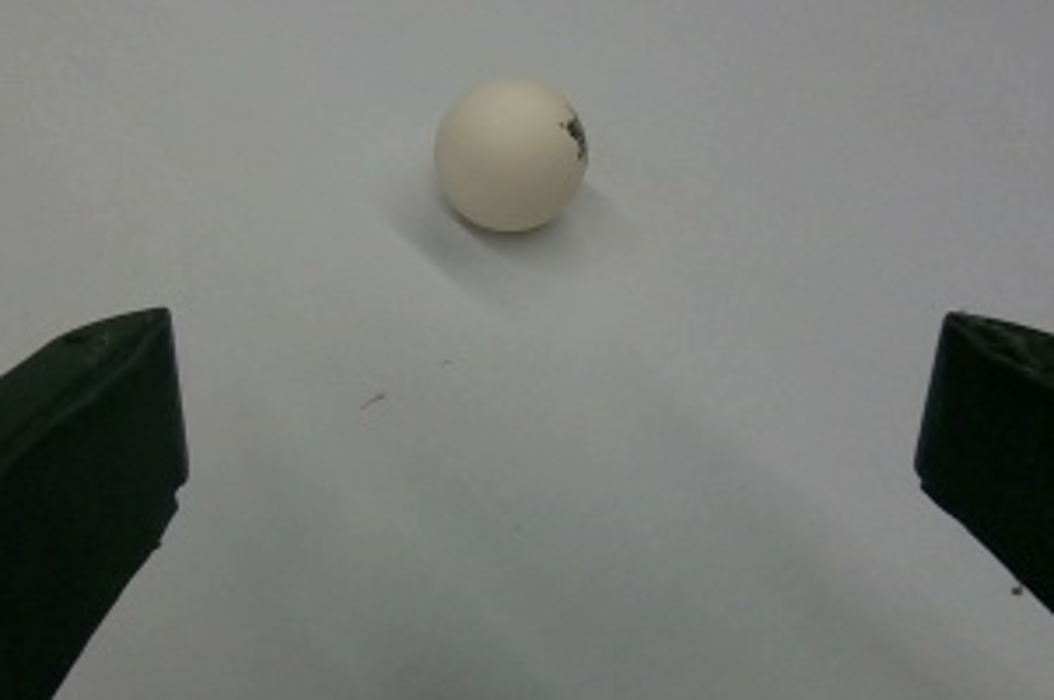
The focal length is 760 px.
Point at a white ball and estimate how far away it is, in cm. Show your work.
Position in the image: (509, 138)
Edge pixels: (435, 155), (586, 155)
Apparent size = 586 - 435 = 151 px
Real size: about 3.8 cm
Distance from the camera = focal length * real size / apparent size = 760 * 3.8 / 151 = 19.1 cm
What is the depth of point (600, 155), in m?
0.23
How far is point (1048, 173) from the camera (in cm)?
26.1
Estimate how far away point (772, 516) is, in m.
0.17
